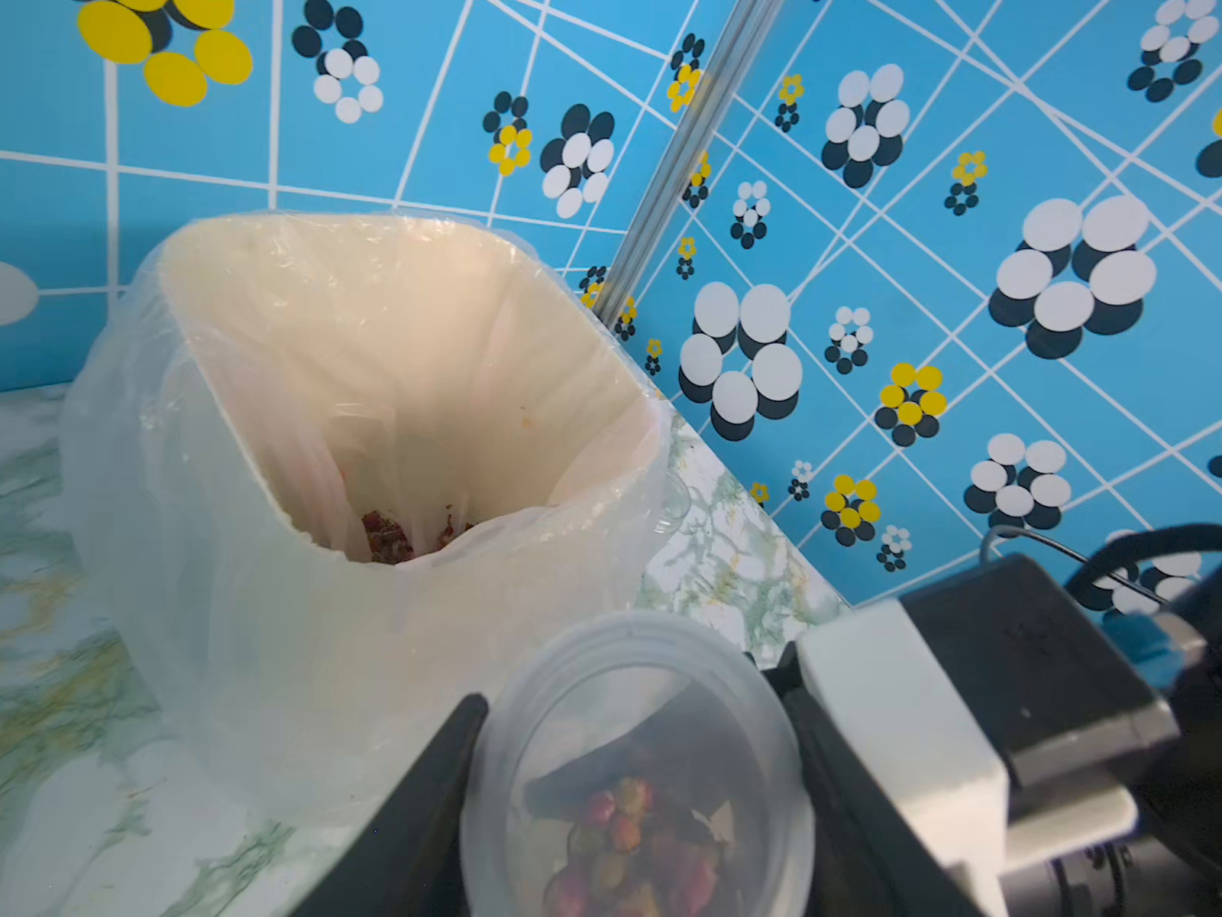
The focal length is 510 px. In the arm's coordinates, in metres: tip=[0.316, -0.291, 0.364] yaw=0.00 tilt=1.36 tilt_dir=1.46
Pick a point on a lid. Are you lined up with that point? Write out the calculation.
Lid: pixel (635, 797)
Where the gripper would land if lowered straight down: (627, 721)
Error right in the picture: about 0.001 m
Error up in the picture: about -0.012 m
Picture right, in the arm's axes = (cos(yaw), sin(yaw)) = (cos(0.00), sin(0.00)) = (1.000, 0.000)
Picture up, in the arm's axes = (-sin(yaw), cos(yaw)) = (0.000, 1.000)
Move = error right * picture right + error up * picture up = 0.001 * (1.000, 0.000) + (-0.012) * (0.000, 1.000) = (0.001, -0.012) m
Goal = tip + move = (0.316, -0.291) + (0.001, -0.012) = (0.317, -0.303) m
Length of the move = sqrt(0.001^2 + (-0.012)^2) = 0.012 m
Lined up (within 0.02 m)? 0.012 < 0.02, so yes
